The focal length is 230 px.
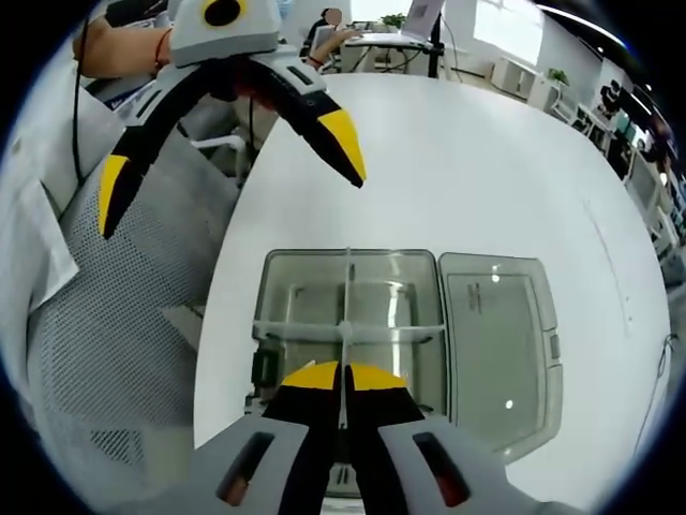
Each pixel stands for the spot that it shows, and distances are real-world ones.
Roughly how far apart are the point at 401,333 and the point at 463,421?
0.260 feet

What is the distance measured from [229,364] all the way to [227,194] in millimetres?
193

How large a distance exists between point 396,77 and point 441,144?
367 millimetres

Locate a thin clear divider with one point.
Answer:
[345, 291]

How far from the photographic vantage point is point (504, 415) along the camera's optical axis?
0.104m

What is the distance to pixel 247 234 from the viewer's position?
0.724ft

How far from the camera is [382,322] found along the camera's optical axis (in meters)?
0.169

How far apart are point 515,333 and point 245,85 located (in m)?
0.282

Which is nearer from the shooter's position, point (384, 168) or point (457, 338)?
point (457, 338)

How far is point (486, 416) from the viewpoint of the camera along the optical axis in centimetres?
10.6

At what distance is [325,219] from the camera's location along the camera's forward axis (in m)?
0.222

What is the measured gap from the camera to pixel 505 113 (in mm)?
364

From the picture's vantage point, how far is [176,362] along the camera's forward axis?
0.161 m

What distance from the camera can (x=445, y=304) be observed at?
0.136 meters

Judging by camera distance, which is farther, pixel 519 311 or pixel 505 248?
pixel 505 248

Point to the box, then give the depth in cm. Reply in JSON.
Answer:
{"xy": [269, 263], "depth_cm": 14.9}

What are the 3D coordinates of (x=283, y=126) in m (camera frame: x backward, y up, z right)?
(-0.330, 0.234, -0.104)

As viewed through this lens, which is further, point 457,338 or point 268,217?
point 268,217

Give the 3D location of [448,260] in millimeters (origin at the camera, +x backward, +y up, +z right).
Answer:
(-149, 2, 74)
